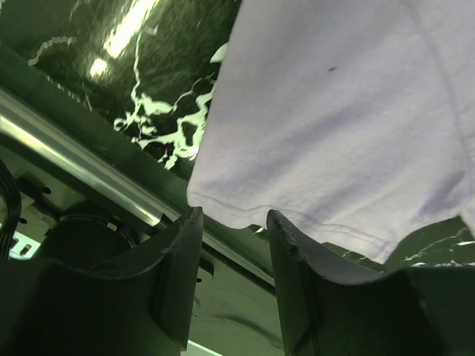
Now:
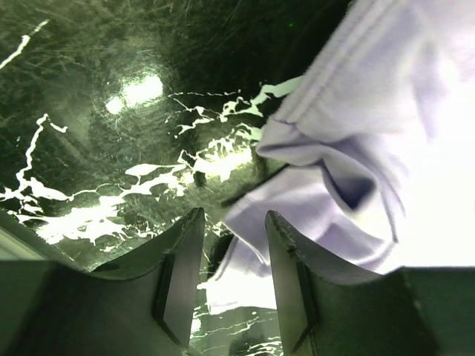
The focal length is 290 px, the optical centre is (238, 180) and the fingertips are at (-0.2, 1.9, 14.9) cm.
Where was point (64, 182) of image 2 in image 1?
[165, 90]
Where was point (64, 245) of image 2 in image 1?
[179, 167]
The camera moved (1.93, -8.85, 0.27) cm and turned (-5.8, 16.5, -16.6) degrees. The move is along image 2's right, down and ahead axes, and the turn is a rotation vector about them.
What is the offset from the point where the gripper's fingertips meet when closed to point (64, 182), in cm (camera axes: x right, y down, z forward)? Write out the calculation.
In image 1: (165, 90)
Lens distortion: small
Without the rotation = (165, 90) rotated by (5.8, -16.5, 16.6) degrees = (102, 11)
Disparity in y = 11 - 182 = -171 px
Pixels from centre = 11 - 180 = -169 px
Depth = (focal length * move down - pixels from centre * move ahead) / disparity = (290 * (-8.85) - (-169) * 0.27) / (-171) = (-2566.5 - (-45.63)) / (-171) = -2520.87 / (-171) = 14.7 cm
Right of the camera = (x - centre x) * depth / focal length = (64 - 238) * 14.7 / 290 = -8.8 cm
Down from the camera = (y - centre y) * depth / focal length = (182 - 180) * 14.7 / 290 = 0.1 cm
Offset = (right, down, depth) - fingertips = (-8.8, 0.1, 14.7) - (-0.2, 1.9, 14.9) = (-8.6, -1.8, -0.2) cm
Would the fingertips close on that exact spot? no
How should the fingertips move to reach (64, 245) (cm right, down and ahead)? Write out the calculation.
In image 1: (179, 167)
Lens distortion: small
Without the rotation = (179, 167) rotated by (5.8, -16.5, 16.6) degrees = (95, 103)
Disparity in y = 103 - 245 = -142 px
Pixels from centre = 103 - 180 = -77 px
Depth = (focal length * move down - pixels from centre * move ahead) / disparity = (290 * (-8.85) - (-77) * 0.27) / (-142) = (-2566.5 - (-20.79)) / (-142) = -2545.71 / (-142) = 17.9 cm
Right of the camera ≈ -10.9 cm
Down from the camera ≈ 4.0 cm
Offset = (right, down, depth) - fingertips = (-10.9, 4.0, 17.9) - (-0.2, 1.9, 14.9) = (-10.7, 2.1, 3.0) cm
Would the fingertips close on that exact spot? no
